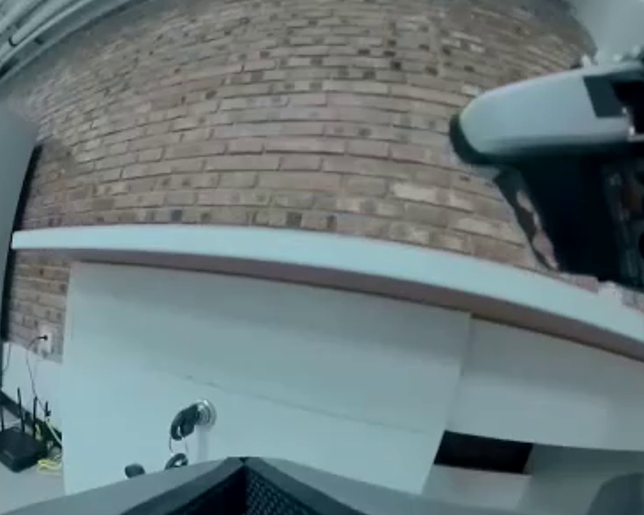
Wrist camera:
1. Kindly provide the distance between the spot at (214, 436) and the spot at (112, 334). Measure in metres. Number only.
0.121
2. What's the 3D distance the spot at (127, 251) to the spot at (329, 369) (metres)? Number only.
0.141
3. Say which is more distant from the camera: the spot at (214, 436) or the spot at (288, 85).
spot at (288, 85)
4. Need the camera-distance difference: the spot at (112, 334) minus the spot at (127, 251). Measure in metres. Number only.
0.040
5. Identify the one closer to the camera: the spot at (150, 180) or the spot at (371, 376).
spot at (371, 376)
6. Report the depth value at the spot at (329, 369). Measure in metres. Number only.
0.159
